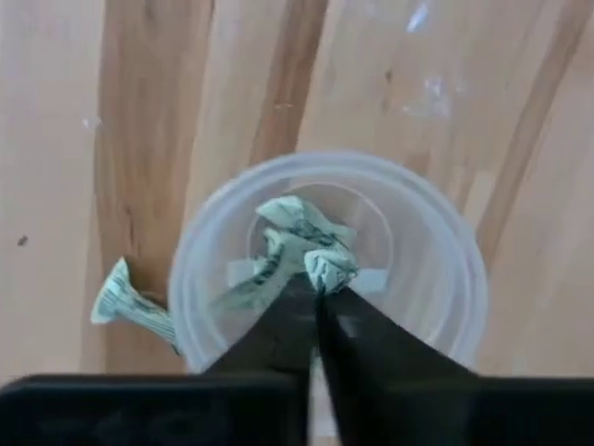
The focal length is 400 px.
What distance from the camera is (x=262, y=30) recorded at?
16.2 cm

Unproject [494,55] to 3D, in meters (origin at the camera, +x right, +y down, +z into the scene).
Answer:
(0.079, -0.068, 0.164)

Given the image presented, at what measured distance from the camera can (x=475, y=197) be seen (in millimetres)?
180

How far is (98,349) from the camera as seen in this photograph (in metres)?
0.207

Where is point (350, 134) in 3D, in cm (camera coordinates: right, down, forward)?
(2.3, -3.8, 17.3)

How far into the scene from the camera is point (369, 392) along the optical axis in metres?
0.062

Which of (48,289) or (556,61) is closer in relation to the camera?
(556,61)

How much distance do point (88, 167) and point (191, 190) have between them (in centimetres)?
4.8

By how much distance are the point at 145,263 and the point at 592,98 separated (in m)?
0.209

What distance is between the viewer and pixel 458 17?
0.160 metres

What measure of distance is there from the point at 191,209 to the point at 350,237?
0.243ft

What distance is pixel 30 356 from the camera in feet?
0.686

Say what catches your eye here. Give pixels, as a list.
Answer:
- clear round bin (428, 236)

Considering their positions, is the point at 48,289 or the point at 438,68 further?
the point at 48,289

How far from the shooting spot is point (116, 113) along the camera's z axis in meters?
0.173

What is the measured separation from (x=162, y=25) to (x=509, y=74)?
0.143 m

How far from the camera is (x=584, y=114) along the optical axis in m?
0.169

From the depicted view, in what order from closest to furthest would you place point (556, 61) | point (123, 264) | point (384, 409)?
point (384, 409), point (556, 61), point (123, 264)
